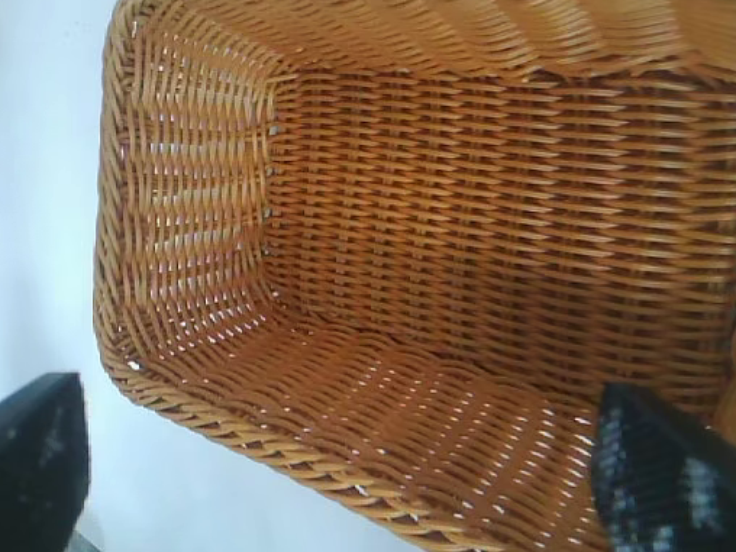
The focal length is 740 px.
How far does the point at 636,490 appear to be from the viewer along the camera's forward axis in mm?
110

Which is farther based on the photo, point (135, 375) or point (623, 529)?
point (135, 375)

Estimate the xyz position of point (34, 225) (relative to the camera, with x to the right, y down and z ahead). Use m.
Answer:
(-0.225, -0.034, 0.495)

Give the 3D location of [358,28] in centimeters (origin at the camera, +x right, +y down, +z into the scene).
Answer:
(-0.3, -9.2, 27.2)

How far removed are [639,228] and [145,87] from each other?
20.7 cm

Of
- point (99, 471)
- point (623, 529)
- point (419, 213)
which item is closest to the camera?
point (623, 529)

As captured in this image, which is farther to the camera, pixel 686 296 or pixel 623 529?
pixel 686 296

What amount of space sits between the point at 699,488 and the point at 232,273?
0.952ft

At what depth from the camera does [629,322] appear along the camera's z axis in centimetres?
26.4

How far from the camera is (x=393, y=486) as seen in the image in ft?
0.793

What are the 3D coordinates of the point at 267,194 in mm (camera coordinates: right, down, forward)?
(-49, -40, 361)

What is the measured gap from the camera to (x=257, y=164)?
14.08 inches

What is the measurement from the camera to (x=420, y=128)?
1.010 feet

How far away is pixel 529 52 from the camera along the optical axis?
25.9 centimetres

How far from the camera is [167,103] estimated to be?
324 mm

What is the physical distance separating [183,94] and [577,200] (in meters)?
0.176

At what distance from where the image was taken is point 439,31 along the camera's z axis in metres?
0.258

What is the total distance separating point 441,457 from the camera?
0.258m

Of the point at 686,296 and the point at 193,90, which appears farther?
the point at 193,90

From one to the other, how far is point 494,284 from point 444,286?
23mm

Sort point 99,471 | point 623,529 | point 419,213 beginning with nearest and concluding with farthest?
1. point 623,529
2. point 419,213
3. point 99,471

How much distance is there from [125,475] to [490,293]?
273 mm

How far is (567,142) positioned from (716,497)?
0.200m
